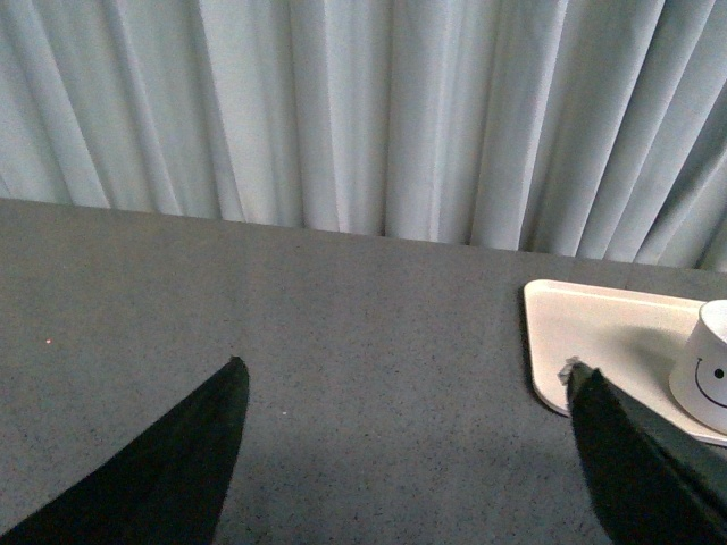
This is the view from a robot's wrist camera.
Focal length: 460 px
What direction, left or right, puts the gripper in line with the mug? Right.
Project the fingertip-to-mug vector onto the approach axis: how long is it? ~0.213 metres.
wrist view, how much up or down to line the jaws with the mug? 0.199 metres down.
